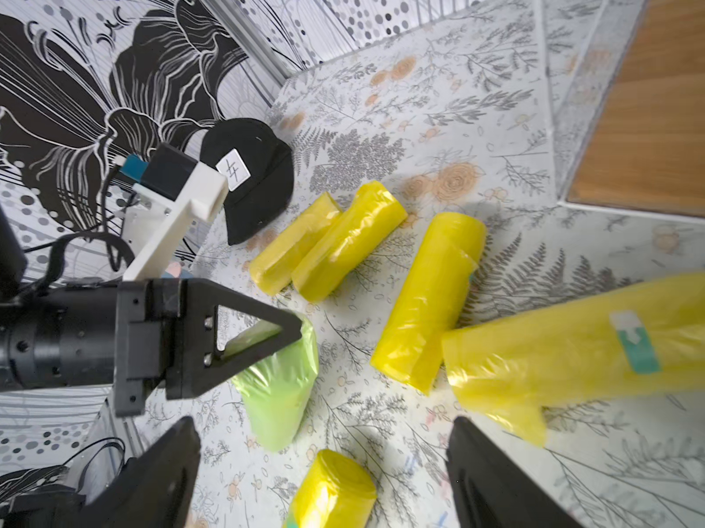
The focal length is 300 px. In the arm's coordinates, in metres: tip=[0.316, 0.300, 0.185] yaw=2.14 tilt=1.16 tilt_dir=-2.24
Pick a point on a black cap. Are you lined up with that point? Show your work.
Black cap: pixel (257, 200)
Where the gripper would land if lowered straight down: (470, 456)
Gap right in the image ≈ -0.241 m
Gap up in the image ≈ 0.344 m
Image right, in the arm's axes = (cos(yaw), sin(yaw)) = (cos(2.14), sin(2.14)) = (-0.539, 0.842)
Image up, in the arm's axes = (-sin(yaw), cos(yaw)) = (-0.842, -0.539)
Move = gap right · image right + gap up · image up = -0.241 · (-0.539, 0.842) + 0.344 · (-0.842, -0.539) = (-0.160, -0.388) m
New position = tip + move = (0.316, 0.300) + (-0.160, -0.388) = (0.156, -0.088) m
Distance to move = √((-0.160)² + (-0.388)²) = 0.420 m
Lined up (within 0.02 m)? 0.420 ≥ 0.02, so no
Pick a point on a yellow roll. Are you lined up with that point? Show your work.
Yellow roll: pixel (428, 306)
Where the gripper would land if lowered straight down: (470, 456)
Gap right in the image ≈ 0.005 m (as if seen from straight overhead; perspective puts the point's pixel left of the landing spot)
Gap up in the image ≈ 0.088 m
Image right, in the arm's axes = (cos(yaw), sin(yaw)) = (cos(2.14), sin(2.14)) = (-0.539, 0.842)
Image up, in the arm's axes = (-sin(yaw), cos(yaw)) = (-0.842, -0.539)
Move = gap right · image right + gap up · image up = 0.005 · (-0.539, 0.842) + 0.088 · (-0.842, -0.539) = (-0.077, -0.043) m
New position = tip + move = (0.316, 0.300) + (-0.077, -0.043) = (0.239, 0.257) m
Distance to move = √((-0.077)² + (-0.043)²) = 0.088 m
Lined up (within 0.02 m)? 0.088 ≥ 0.02, so no
